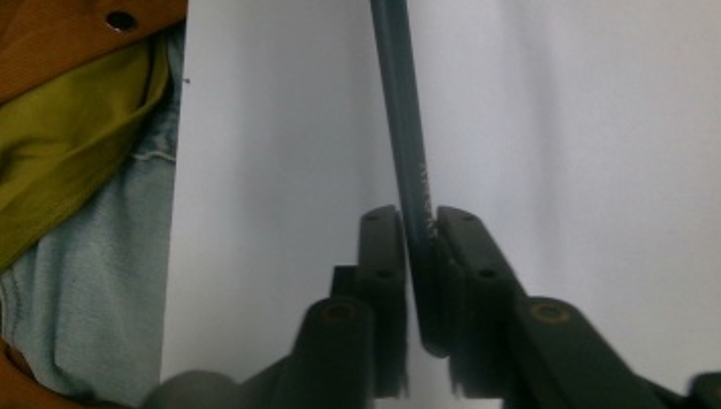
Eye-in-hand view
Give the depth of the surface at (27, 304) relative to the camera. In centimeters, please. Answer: Depth: 24.0 cm.
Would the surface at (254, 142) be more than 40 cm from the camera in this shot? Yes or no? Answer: no
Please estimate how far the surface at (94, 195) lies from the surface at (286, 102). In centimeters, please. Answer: About 13.3 cm apart.
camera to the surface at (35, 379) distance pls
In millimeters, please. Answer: About 254 mm.
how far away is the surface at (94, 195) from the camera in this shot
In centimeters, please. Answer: About 23.3 cm.
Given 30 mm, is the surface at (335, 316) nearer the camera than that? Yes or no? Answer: no
